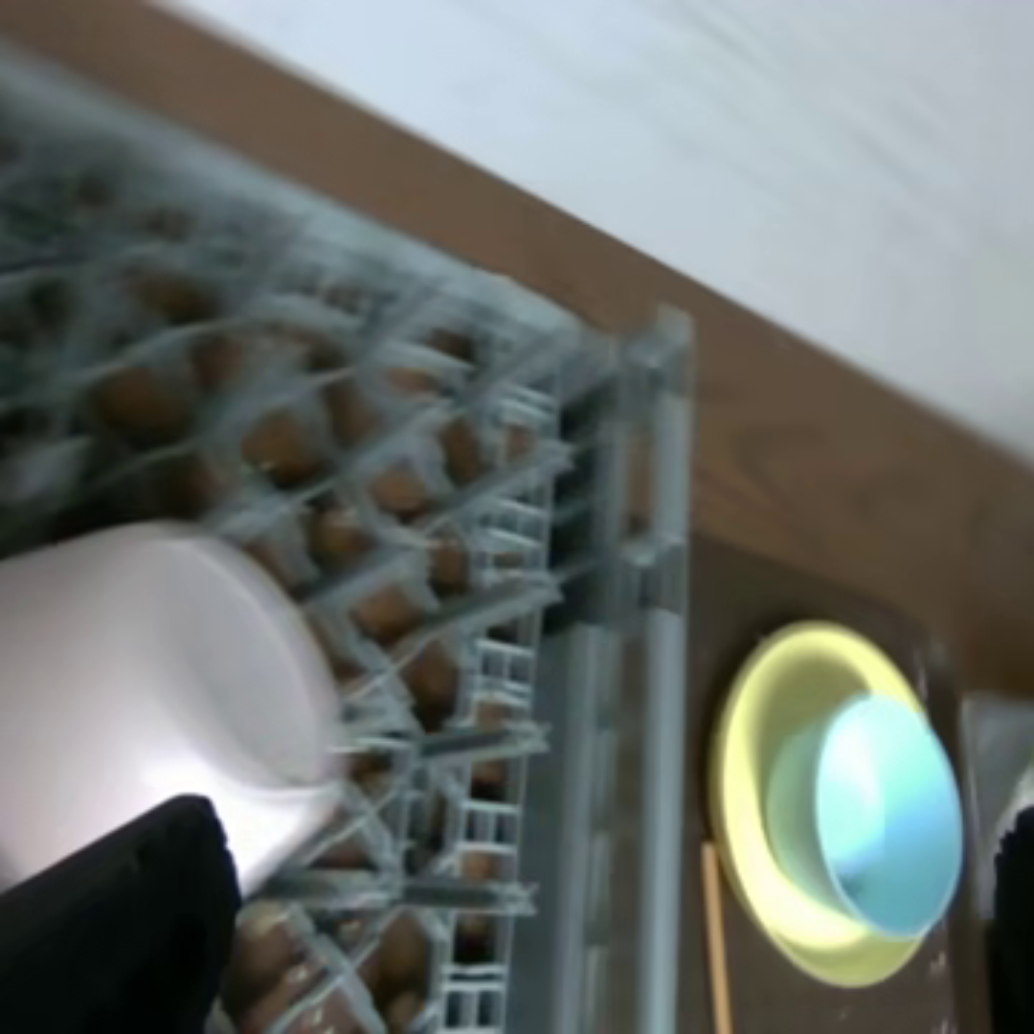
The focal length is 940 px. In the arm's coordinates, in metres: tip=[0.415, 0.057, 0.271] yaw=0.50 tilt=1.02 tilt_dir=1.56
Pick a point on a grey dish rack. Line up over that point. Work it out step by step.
Grey dish rack: at (50, 331)
Where the gripper would land: (72, 871)
Error right in the picture ≈ -0.043 m
Error up in the picture ≈ 0.180 m
Picture right, in the arm's axes = (cos(yaw), sin(yaw)) = (cos(0.50), sin(0.50)) = (0.878, 0.479)
Picture up, in the arm's axes = (-sin(yaw), cos(yaw)) = (-0.479, 0.878)
Move = error right * picture right + error up * picture up = -0.043 * (0.878, 0.479) + 0.180 * (-0.479, 0.878) = (-0.124, 0.137) m
Target = tip + move = (0.415, 0.057) + (-0.124, 0.137) = (0.291, 0.194) m
Distance to move = sqrt((-0.124)^2 + 0.137^2) = 0.185 m
Lined up to begin with (within 0.02 m)? 0.185 >= 0.02, so no
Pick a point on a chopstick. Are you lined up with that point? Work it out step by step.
Chopstick: at (713, 886)
Where the gripper would land: (72, 871)
Error right in the picture ≈ 0.283 m
Error up in the picture ≈ -0.001 m
Picture right, in the arm's axes = (cos(yaw), sin(yaw)) = (cos(0.50), sin(0.50)) = (0.878, 0.479)
Picture up, in the arm's axes = (-sin(yaw), cos(yaw)) = (-0.479, 0.878)
Move = error right * picture right + error up * picture up = 0.283 * (0.878, 0.479) + (-0.001) * (-0.479, 0.878) = (0.249, 0.135) m
Target = tip + move = (0.415, 0.057) + (0.249, 0.135) = (0.664, 0.192) m
Distance to move = sqrt(0.249^2 + 0.135^2) = 0.283 m
Lined up (within 0.02 m)? 0.283 >= 0.02, so no
